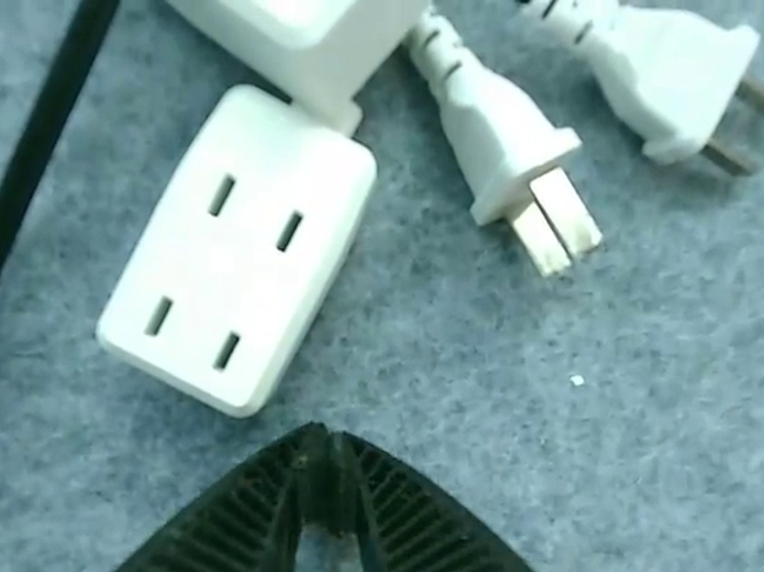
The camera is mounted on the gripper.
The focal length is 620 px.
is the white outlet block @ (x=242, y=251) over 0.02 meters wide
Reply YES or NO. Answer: YES.
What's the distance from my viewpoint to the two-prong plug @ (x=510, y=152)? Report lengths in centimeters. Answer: 10.3 centimeters or so.
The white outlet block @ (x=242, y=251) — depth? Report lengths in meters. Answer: Close to 0.102 meters.
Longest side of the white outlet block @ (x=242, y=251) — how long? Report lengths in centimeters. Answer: I'd put the white outlet block @ (x=242, y=251) at 5.0 centimeters.
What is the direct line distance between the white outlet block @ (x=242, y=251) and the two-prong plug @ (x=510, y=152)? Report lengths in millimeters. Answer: Straight line: 47 millimeters.
